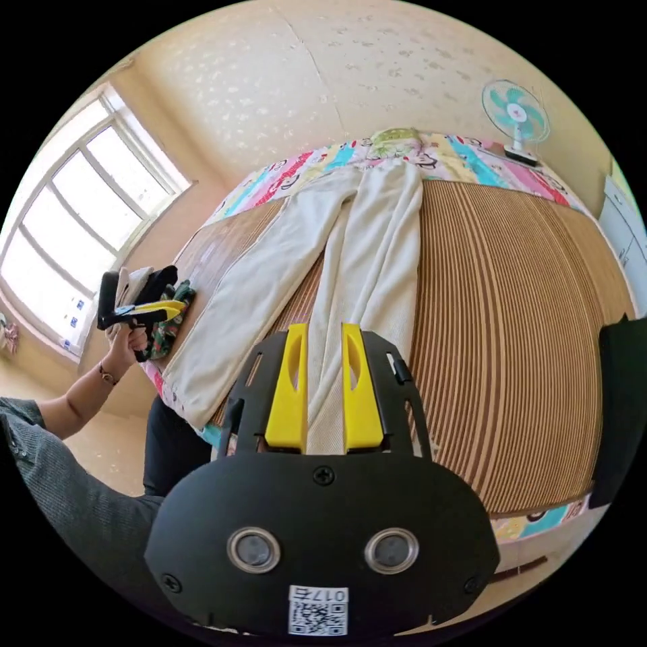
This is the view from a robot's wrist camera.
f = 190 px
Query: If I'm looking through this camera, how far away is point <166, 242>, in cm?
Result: 115.9 centimetres.
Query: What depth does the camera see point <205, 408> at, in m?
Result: 0.325 metres.
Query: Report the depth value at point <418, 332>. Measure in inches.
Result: 10.7 inches.
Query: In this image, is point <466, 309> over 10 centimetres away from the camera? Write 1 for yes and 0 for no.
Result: 1
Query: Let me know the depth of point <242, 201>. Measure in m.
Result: 0.938 metres.
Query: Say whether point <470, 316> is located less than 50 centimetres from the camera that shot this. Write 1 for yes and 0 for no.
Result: 1
